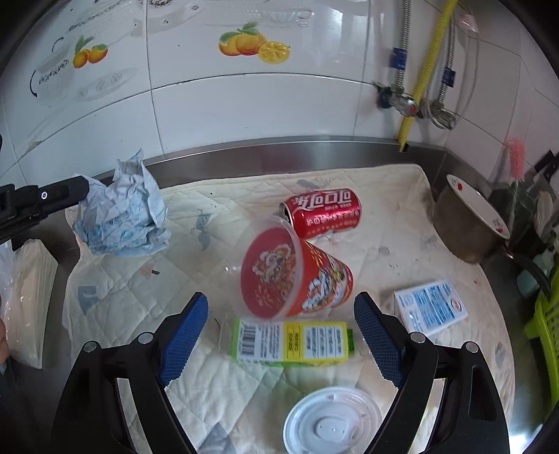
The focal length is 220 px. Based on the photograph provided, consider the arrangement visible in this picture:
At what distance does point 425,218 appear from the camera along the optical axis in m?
0.374

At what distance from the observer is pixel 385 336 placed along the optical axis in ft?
0.241

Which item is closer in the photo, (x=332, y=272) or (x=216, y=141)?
(x=332, y=272)

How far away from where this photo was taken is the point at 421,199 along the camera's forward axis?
1.350ft

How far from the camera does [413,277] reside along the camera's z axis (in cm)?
27.5

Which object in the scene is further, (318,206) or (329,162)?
(329,162)

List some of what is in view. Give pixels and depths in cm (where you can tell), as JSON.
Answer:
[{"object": "paper", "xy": [122, 217]}, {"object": "red noodle cup", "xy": [297, 276], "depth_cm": 15.2}, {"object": "white plastic lid", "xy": [332, 424]}, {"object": "red cola can", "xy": [323, 211], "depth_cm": 27.9}, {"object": "white-blue box", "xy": [432, 307], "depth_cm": 19.5}, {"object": "green-yellow carton", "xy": [292, 342], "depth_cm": 16.5}]

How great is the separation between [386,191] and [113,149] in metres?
0.510

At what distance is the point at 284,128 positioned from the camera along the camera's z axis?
31.3 cm

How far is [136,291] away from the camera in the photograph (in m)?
0.242

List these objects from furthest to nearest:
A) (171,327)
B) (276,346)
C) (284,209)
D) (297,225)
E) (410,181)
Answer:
(410,181)
(284,209)
(297,225)
(276,346)
(171,327)

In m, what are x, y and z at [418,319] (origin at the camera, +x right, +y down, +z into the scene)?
(0.152, 0.089, 0.186)

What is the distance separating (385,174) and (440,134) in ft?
0.779

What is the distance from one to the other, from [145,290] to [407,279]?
0.372 metres

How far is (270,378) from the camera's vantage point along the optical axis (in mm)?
187

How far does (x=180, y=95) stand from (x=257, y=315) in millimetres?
294

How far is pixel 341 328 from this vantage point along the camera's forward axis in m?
0.174

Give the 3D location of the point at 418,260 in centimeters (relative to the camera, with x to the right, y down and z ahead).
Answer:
(22.9, 3.7, 29.8)
